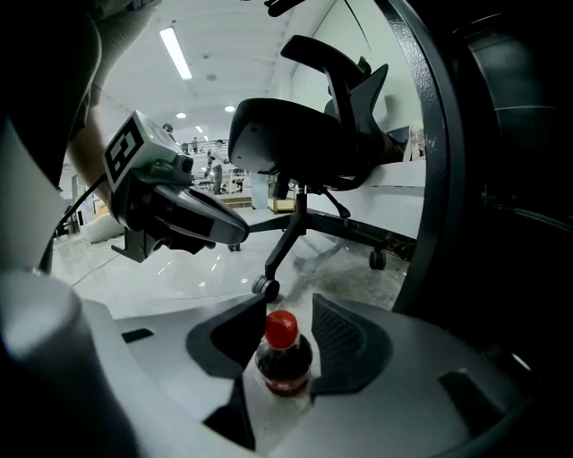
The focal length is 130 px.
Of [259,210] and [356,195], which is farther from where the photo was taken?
[259,210]

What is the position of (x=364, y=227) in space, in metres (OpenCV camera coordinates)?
(0.410, -0.009, 0.672)

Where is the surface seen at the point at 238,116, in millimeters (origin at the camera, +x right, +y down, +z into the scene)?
(-115, -262, 251)

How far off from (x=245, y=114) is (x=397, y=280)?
0.627 m

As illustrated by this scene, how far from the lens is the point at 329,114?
2.414 feet

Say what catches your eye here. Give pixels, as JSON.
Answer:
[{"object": "soda bottle", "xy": [285, 362]}]

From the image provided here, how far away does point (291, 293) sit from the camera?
1.143 ft

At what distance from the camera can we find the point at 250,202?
272.3cm

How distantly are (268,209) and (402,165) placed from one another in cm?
191.4

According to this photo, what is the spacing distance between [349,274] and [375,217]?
34.6cm

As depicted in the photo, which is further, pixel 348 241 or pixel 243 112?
pixel 348 241

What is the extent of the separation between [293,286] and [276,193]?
0.343m

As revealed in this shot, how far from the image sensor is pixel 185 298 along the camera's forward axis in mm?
297

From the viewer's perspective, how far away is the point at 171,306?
0.244m

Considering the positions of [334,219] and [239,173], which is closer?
[334,219]

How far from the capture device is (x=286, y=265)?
1.640ft

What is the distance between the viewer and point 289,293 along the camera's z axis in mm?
348

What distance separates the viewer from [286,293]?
0.348m
